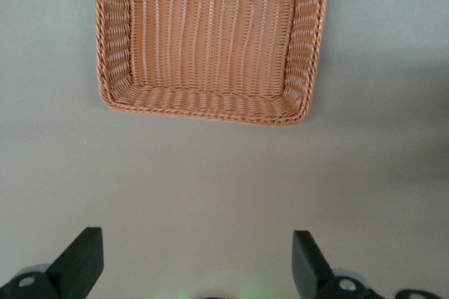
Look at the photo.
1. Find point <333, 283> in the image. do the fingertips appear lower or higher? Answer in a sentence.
The fingertips are higher in the image.
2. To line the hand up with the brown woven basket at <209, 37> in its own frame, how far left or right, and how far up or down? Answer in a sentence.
To line the gripper up with the brown woven basket at <209, 37> in its own frame, it should move 6 mm to the left and 180 mm up.
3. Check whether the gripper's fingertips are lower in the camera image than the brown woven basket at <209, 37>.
Yes.
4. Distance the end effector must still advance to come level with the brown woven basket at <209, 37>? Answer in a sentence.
Moving straight along its axis, the tool tip reaches the level of the brown woven basket at <209, 37> after 406 mm.
